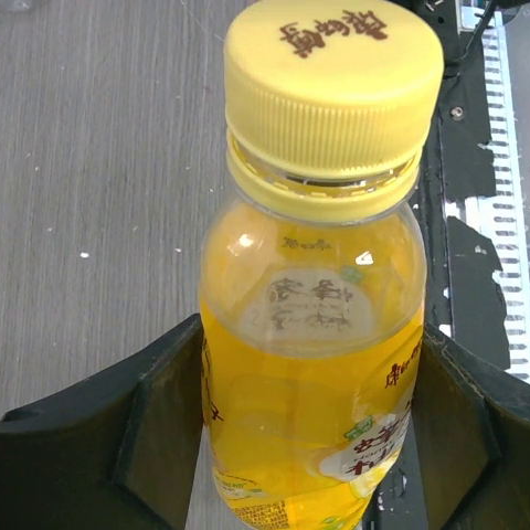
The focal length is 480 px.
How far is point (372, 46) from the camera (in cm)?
6.2
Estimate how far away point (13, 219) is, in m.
0.320
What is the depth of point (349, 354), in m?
0.094
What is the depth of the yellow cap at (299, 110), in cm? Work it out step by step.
Real size ≈ 2.7 cm
Edge pixels: (226, 110), (432, 110)
Size in pixels = 432 - 226 = 206 px
Depth = focal length × real size / size in pixels = 480 × 2.7 / 206 = 6.3 cm
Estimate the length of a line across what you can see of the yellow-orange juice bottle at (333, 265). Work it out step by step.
Real size ≈ 4.6 cm
Edge pixels: (203, 255), (425, 273)
Size in pixels = √((425 - 203)² + (273 - 255)²) = 223 px
